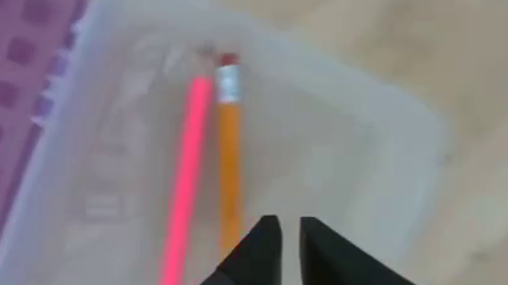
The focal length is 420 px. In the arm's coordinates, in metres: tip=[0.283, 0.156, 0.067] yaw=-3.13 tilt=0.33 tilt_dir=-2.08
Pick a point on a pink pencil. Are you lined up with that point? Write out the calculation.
Pink pencil: pixel (182, 203)
Spot straight below the gripper: (250, 199)
Gap right in the picture ≈ -0.028 m
Gap up in the picture ≈ -0.001 m
Picture right, in the arm's axes = (cos(yaw), sin(yaw)) = (cos(-3.13), sin(-3.13)) = (-1.000, -0.012)
Picture up, in the arm's axes = (-sin(yaw), cos(yaw)) = (0.012, -1.000)
Move = gap right × picture right + gap up × picture up = -0.028 × (-1.000, -0.012) + (-0.001) × (0.012, -1.000) = (0.028, 0.001) m
Goal = tip + move = (0.283, 0.156) + (0.028, 0.001) = (0.311, 0.157) m
Distance to move = √(0.028² + 0.001²) = 0.028 m
Lined up (within 0.02 m)? 0.028 ≥ 0.02, so no
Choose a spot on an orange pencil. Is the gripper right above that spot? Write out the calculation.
Orange pencil: pixel (228, 87)
Spot straight below the gripper: (250, 199)
Gap right in the picture ≈ -0.009 m
Gap up in the picture ≈ 0.046 m
Picture right, in the arm's axes = (cos(yaw), sin(yaw)) = (cos(-3.13), sin(-3.13)) = (-1.000, -0.012)
Picture up, in the arm's axes = (-sin(yaw), cos(yaw)) = (0.012, -1.000)
Move = gap right × picture right + gap up × picture up = -0.009 × (-1.000, -0.012) + 0.046 × (0.012, -1.000) = (0.010, -0.046) m
Goal = tip + move = (0.283, 0.156) + (0.010, -0.046) = (0.293, 0.110) m
Distance to move = √(0.010² + (-0.046)²) = 0.047 m
Lined up (within 0.02 m)? 0.047 ≥ 0.02, so no
